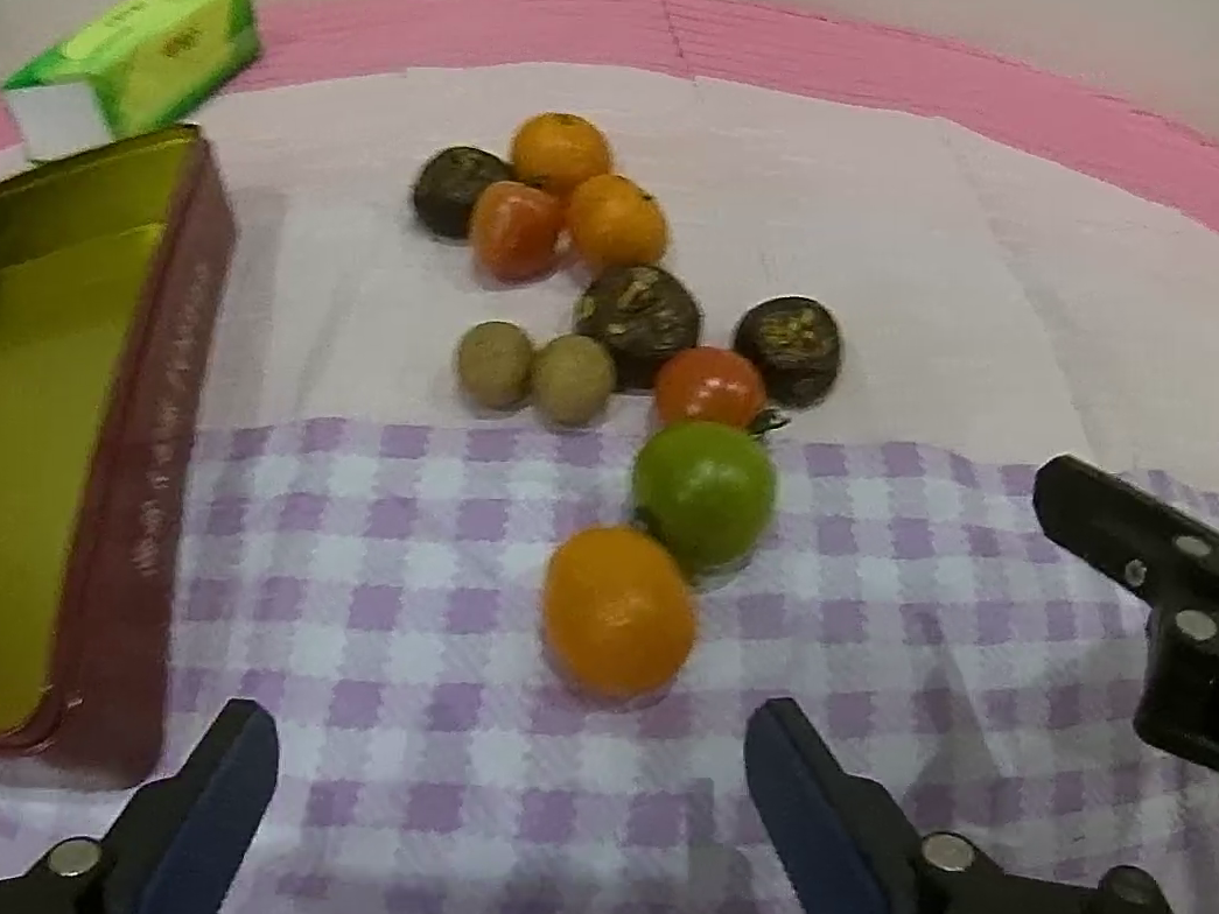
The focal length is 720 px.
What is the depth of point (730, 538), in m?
0.17
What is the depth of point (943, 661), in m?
0.17
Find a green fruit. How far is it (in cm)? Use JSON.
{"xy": [703, 484], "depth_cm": 16.6}
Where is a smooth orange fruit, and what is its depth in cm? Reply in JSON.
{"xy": [516, 220], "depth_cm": 22.4}
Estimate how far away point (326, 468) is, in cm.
20.5
